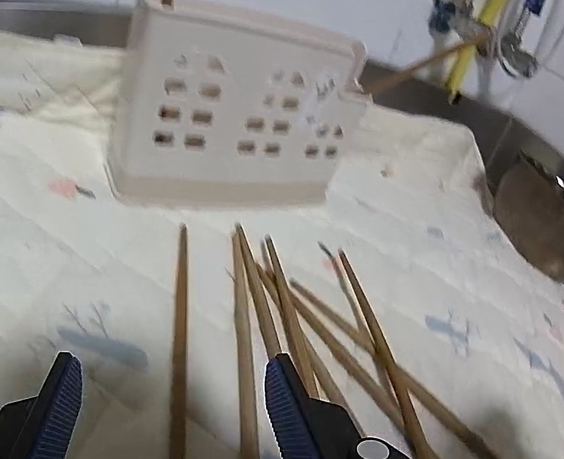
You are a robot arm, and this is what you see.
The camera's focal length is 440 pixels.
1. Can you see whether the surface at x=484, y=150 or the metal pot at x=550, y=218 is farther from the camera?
surface at x=484, y=150
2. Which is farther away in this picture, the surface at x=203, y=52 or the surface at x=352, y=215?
surface at x=352, y=215
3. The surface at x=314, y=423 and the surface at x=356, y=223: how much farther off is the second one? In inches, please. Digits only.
12.3
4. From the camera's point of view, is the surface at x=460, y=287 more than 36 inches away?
nope
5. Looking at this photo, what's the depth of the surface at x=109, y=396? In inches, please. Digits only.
7.2
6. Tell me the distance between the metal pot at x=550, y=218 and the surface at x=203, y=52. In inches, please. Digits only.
17.3
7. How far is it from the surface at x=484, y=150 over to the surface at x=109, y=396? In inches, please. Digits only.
27.2
